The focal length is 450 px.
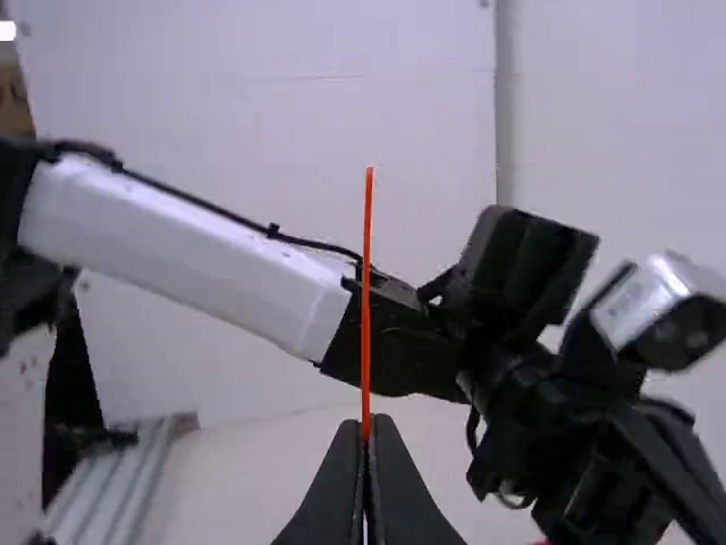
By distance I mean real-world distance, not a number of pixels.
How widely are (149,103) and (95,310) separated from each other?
0.357 m

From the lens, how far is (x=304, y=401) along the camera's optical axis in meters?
0.855

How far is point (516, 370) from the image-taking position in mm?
204

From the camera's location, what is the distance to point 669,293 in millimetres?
169

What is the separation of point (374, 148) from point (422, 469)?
53.5 cm

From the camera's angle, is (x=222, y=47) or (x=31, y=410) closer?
(x=31, y=410)

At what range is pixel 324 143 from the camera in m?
0.768

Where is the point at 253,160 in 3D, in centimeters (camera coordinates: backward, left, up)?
(-75.2, 18.8, 19.8)

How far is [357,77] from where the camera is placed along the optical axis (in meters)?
0.756

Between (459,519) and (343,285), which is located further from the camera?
(459,519)

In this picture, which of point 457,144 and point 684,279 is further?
point 457,144

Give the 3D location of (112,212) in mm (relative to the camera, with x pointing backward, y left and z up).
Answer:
(-232, 132, 34)

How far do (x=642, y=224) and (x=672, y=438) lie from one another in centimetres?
52.4

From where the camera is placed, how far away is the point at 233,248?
238mm

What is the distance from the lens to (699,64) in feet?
1.724

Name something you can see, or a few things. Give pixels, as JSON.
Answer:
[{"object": "thin strap", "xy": [365, 318]}]

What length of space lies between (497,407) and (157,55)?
0.742 meters

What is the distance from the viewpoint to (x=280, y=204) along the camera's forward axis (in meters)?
0.776
